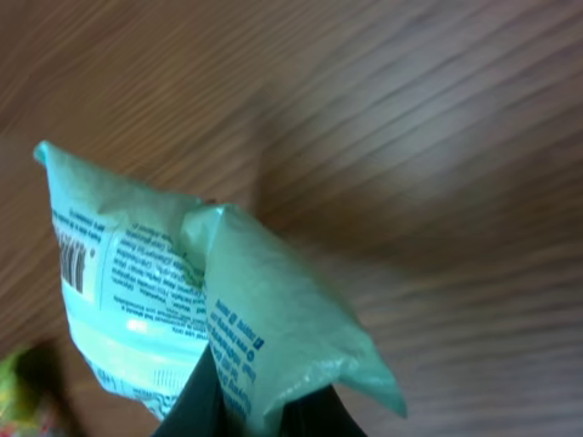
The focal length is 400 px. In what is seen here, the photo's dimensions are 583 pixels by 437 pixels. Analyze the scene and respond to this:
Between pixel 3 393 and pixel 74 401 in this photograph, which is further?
pixel 74 401

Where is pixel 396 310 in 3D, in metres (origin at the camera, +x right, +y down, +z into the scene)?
(0.051, 0.045, 0.200)

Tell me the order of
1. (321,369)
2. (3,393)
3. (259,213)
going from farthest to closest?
1. (3,393)
2. (259,213)
3. (321,369)

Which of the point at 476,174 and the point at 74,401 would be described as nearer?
the point at 476,174

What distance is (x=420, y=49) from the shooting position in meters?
0.177

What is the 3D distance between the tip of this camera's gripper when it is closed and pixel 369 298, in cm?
11.9

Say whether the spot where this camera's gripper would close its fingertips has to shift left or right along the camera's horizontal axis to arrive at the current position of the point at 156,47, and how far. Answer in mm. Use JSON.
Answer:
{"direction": "left", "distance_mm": 72}

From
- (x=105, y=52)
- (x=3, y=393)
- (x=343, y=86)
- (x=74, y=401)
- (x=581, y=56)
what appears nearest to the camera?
(x=581, y=56)

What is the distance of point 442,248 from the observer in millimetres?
187

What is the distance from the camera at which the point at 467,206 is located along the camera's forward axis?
181mm

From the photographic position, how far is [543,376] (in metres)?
0.181

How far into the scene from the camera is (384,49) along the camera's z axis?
18.2 cm

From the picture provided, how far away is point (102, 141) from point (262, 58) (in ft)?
0.412

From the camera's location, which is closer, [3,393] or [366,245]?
[366,245]

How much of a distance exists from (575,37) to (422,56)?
2.13 inches

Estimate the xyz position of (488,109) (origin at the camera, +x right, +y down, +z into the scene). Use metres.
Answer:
(0.082, -0.046, 0.171)

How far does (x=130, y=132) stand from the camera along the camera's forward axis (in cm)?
24.3

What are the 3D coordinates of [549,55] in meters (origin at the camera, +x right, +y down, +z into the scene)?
(0.100, -0.064, 0.161)

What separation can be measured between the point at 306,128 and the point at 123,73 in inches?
4.98

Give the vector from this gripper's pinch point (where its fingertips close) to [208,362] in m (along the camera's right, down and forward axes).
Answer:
(-0.008, -0.006, -0.017)

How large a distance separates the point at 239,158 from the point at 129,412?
0.213 m

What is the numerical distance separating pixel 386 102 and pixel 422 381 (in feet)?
0.450

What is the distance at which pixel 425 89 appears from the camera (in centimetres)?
17.9

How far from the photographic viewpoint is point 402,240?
0.193 meters

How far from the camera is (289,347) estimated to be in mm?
72

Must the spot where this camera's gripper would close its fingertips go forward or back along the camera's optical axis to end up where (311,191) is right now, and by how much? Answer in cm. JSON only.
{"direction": "forward", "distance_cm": 11.1}
